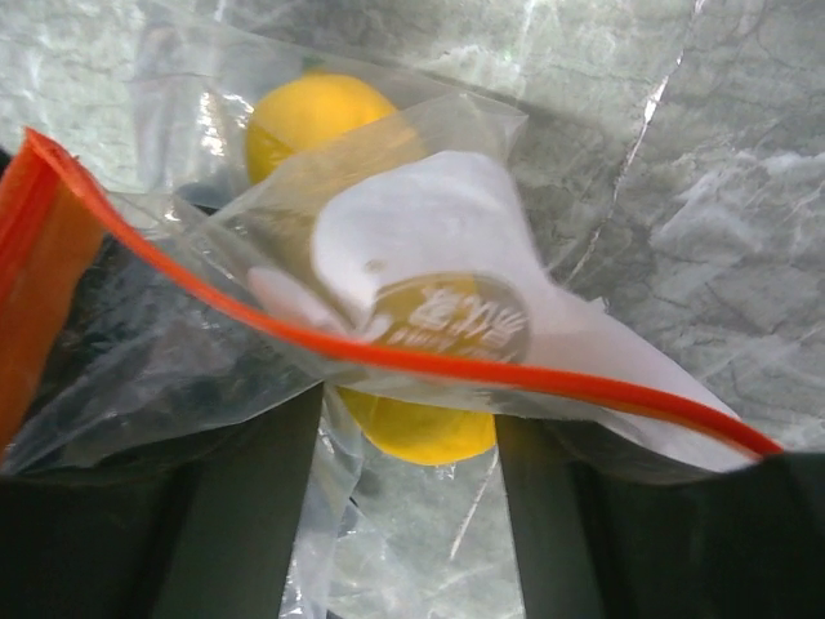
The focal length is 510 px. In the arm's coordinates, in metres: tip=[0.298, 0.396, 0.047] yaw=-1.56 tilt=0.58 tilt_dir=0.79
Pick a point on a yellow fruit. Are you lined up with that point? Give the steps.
Yellow fruit: at (319, 106)
Going straight down, the gripper lands at: (445, 323)
Offset right in the picture ≈ -0.024 m
Offset up in the picture ≈ 0.071 m
Picture right, in the arm's axes = (cos(yaw), sin(yaw)) = (cos(-1.56), sin(-1.56)) = (0.011, -1.000)
Picture up, in the arm's axes = (-sin(yaw), cos(yaw)) = (1.000, 0.011)
Move = offset right * picture right + offset up * picture up = -0.024 * (0.011, -1.000) + 0.071 * (1.000, 0.011) = (0.071, 0.025) m
New position = tip + move = (0.298, 0.396) + (0.071, 0.025) = (0.369, 0.421) m
Distance to move = sqrt(0.071^2 + 0.025^2) = 0.075 m
Lined up (within 0.02 m)? 0.075 >= 0.02, so no
